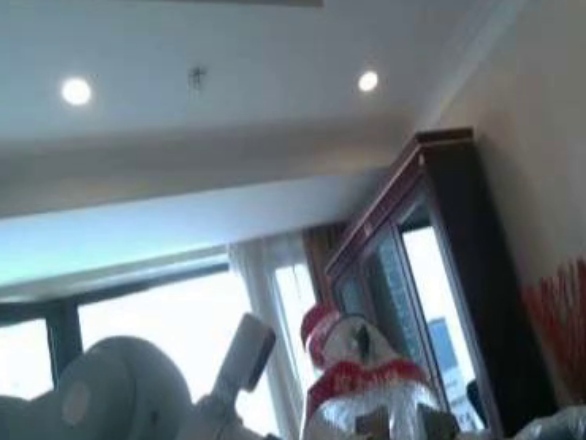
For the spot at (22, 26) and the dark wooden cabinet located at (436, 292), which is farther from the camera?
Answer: the dark wooden cabinet located at (436, 292)
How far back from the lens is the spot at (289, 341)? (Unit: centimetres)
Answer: 400.6 cm
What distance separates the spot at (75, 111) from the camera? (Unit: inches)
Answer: 101.3 in
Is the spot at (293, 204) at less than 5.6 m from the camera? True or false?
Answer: true
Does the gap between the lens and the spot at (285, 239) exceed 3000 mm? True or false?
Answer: true
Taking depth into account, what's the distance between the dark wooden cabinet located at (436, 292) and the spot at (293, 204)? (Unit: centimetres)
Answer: 119.4 cm
